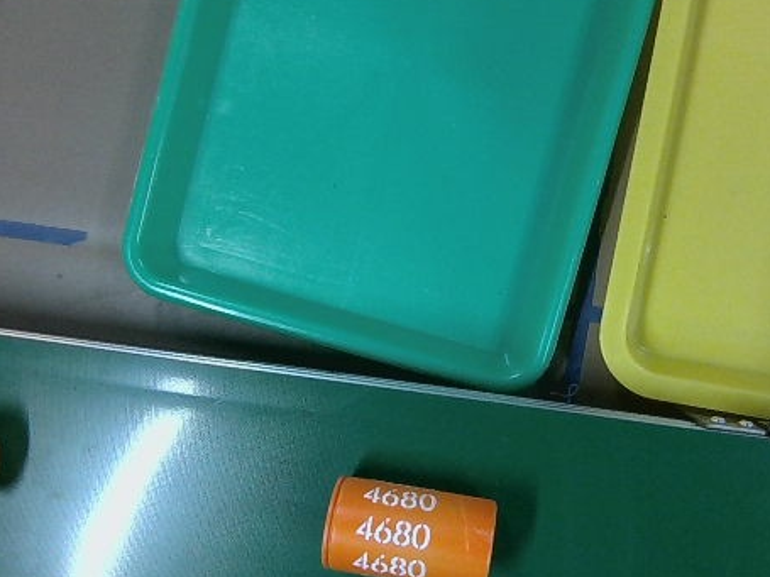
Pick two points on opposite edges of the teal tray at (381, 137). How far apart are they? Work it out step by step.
True span: about 25.1 cm
Edges: (169, 57), (604, 176)
Span in the image = sqrt((604 - 169)^2 + (176 - 57)^2) = 451 px
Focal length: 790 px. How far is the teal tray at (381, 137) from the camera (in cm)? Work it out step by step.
Distance from the camera = focal length * true span / span in the image = 790 * 25.1 / 451 = 44.0 cm
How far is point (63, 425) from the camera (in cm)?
41.2
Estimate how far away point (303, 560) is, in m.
0.415
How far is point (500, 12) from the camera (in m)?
0.452
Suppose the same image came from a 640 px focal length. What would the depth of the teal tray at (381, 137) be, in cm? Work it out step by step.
Distance from the camera = focal length * true span / span in the image = 640 * 25.1 / 451 = 35.6 cm
